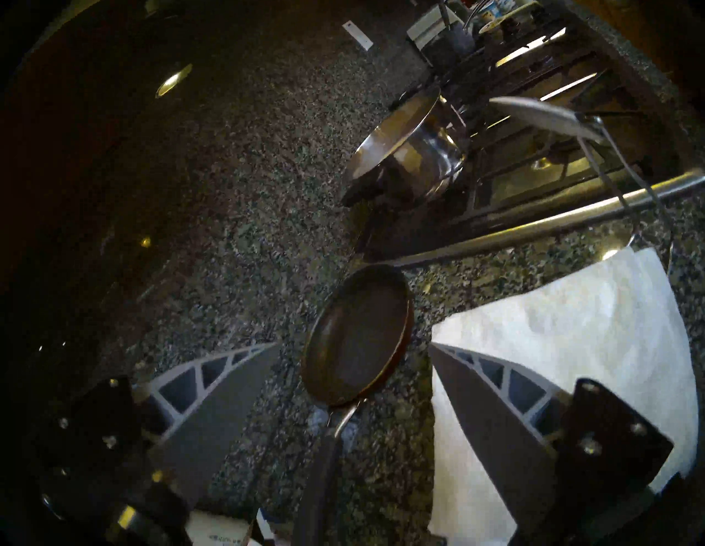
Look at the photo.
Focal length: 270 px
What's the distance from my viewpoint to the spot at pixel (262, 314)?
Roughly 45.0 centimeters.
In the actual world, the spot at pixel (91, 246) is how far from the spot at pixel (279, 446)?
Roughly 40.5 centimeters in a straight line.
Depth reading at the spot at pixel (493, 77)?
Close to 49.9 centimeters.
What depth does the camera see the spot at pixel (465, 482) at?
Close to 15.5 centimeters.
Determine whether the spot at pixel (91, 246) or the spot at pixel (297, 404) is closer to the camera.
The spot at pixel (91, 246) sits closer.
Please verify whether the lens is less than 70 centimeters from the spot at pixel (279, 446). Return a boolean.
True
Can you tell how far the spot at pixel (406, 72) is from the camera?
Approximately 89.0 centimeters.
